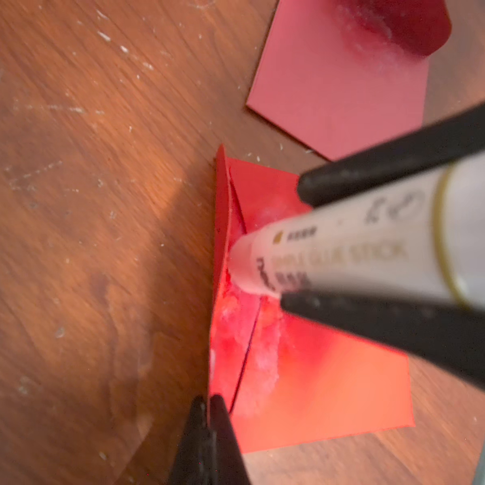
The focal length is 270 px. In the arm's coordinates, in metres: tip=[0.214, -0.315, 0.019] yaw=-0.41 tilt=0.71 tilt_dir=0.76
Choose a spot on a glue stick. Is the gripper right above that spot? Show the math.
Glue stick: at (483, 233)
Going straight down, the gripper lands at: (202, 396)
Gap right in the image ≈ 0.018 m
Gap up in the image ≈ 0.042 m
Image right, in the arm's axes = (cos(yaw), sin(yaw)) = (cos(-0.41), sin(-0.41)) = (0.917, -0.399)
Image up, in the arm's axes = (-sin(yaw), cos(yaw)) = (0.399, 0.917)
Move = gap right × image right + gap up × image up = 0.018 × (0.917, -0.399) + 0.042 × (0.399, 0.917) = (0.033, 0.031) m
Target = tip + move = (0.214, -0.315) + (0.033, 0.031) = (0.247, -0.284) m
Length of the move = √(0.033² + 0.031²) = 0.045 m
Lined up (within 0.02 m)? 0.045 ≥ 0.02, so no
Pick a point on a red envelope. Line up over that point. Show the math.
Red envelope: at (340, 79)
Going straight down, the gripper lands at: (202, 396)
Gap right in the image ≈ 0.079 m
Gap up in the image ≈ 0.147 m
Image right, in the arm's axes = (cos(yaw), sin(yaw)) = (cos(-0.41), sin(-0.41)) = (0.917, -0.399)
Image up, in the arm's axes = (-sin(yaw), cos(yaw)) = (0.399, 0.917)
Move = gap right × image right + gap up × image up = 0.079 × (0.917, -0.399) + 0.147 × (0.399, 0.917) = (0.131, 0.103) m
Target = tip + move = (0.214, -0.315) + (0.131, 0.103) = (0.345, -0.212) m
Length of the move = √(0.131² + 0.103²) = 0.167 m
Lined up already (within 0.02 m)? 0.167 ≥ 0.02, so no
